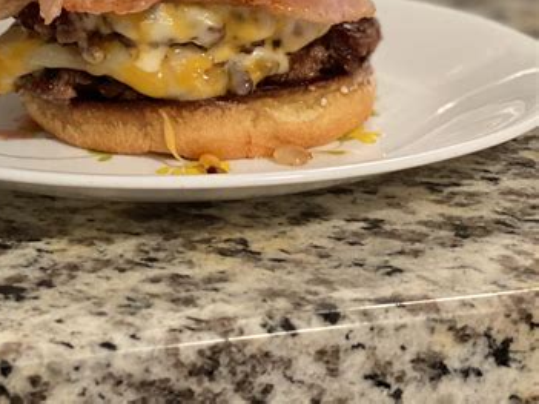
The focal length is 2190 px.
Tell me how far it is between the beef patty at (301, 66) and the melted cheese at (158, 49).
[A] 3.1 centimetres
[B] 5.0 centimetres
B

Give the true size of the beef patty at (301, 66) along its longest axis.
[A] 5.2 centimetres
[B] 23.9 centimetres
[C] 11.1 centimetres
C

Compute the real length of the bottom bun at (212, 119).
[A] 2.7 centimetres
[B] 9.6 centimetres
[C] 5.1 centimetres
B

